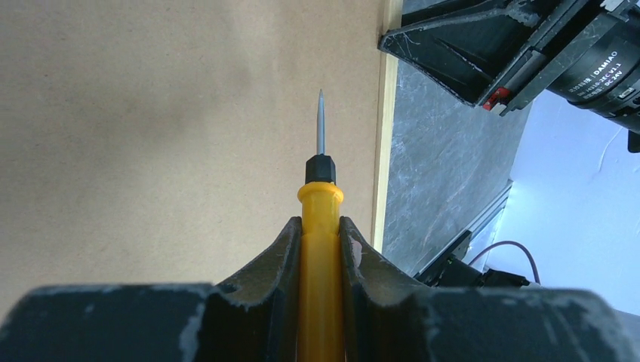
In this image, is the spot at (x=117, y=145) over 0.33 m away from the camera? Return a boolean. False
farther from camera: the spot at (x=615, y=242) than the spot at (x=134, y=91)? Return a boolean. True
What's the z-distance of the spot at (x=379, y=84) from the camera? 0.27 m.
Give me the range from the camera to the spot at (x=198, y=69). 0.16 m.
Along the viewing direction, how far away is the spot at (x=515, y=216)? 0.78 m.
